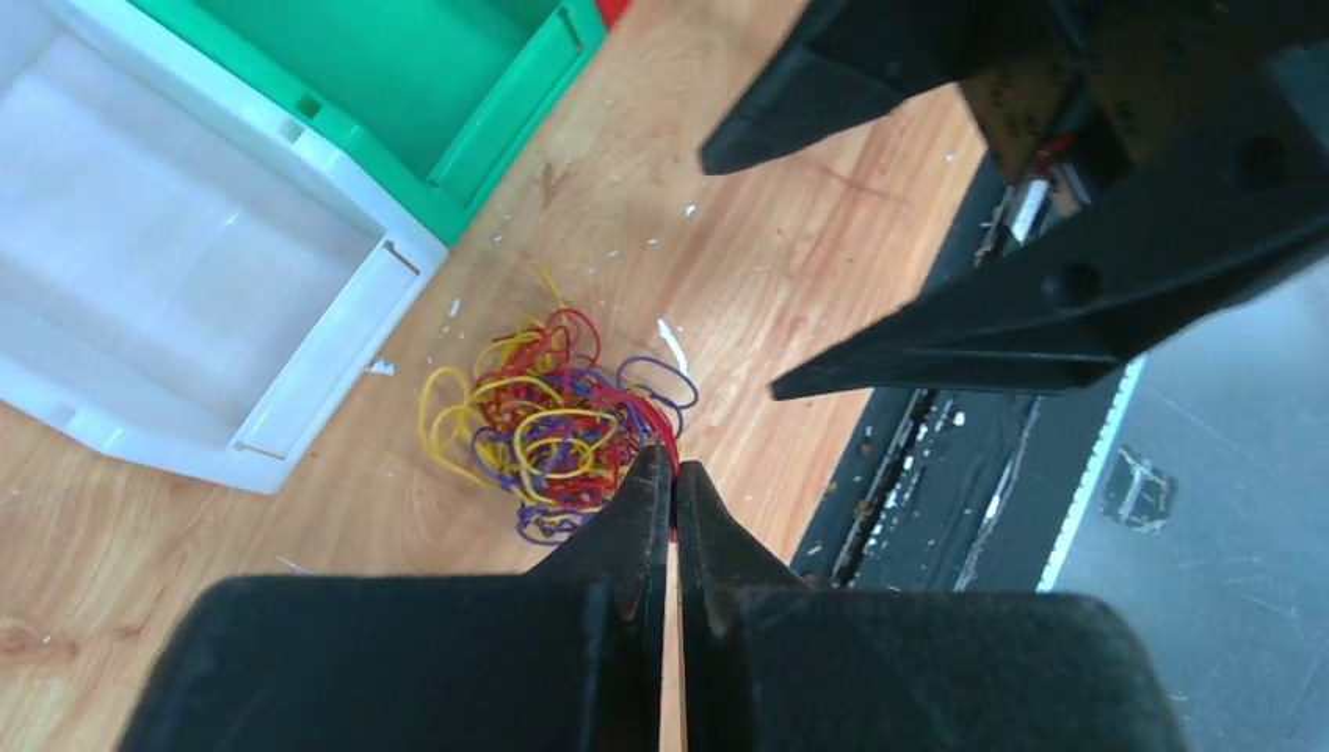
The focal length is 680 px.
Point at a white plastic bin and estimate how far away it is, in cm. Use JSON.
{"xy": [218, 267], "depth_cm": 28.2}
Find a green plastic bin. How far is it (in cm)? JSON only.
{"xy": [427, 82], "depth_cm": 30.6}
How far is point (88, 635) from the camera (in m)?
0.27
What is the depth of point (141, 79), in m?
0.27
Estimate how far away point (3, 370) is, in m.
0.20
